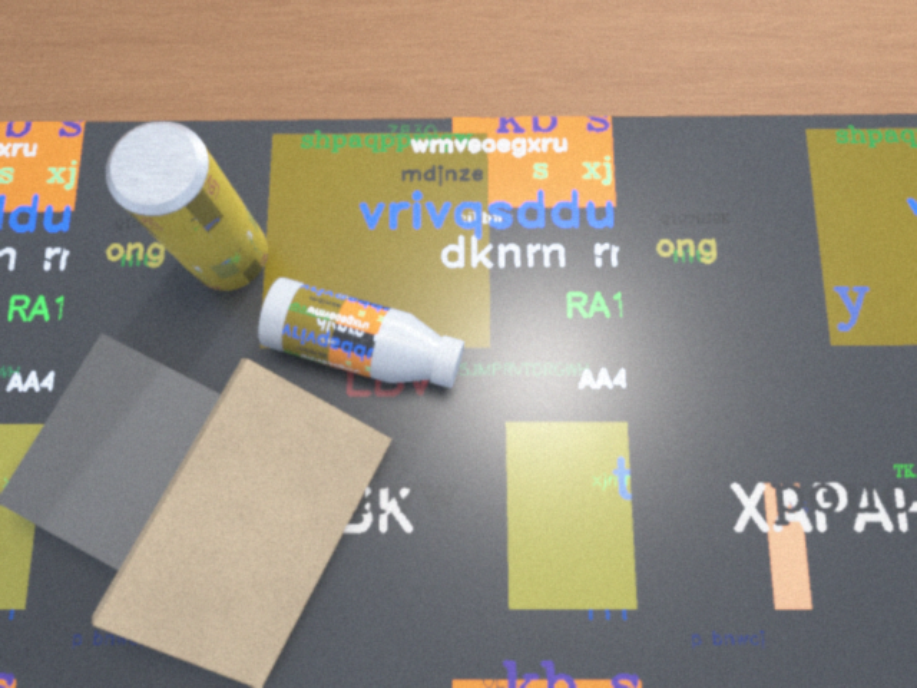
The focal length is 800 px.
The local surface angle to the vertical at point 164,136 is 90 deg.
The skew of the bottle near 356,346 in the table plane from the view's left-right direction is 17 deg.
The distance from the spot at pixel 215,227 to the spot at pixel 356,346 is 105 mm.
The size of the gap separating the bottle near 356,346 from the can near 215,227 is 24 mm.
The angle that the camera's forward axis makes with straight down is 14 deg.
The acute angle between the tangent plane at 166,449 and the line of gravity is 90 deg.
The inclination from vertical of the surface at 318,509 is 60 deg.
